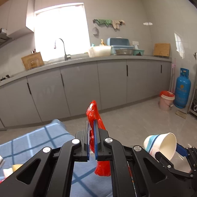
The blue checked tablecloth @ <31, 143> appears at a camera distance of 0.291 meters.
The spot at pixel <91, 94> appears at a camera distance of 1.162 meters.
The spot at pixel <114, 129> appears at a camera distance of 1.030 meters.
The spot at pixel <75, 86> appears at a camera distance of 1.057 meters.
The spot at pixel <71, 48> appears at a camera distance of 1.353 meters.
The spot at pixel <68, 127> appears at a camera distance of 1.116 meters.
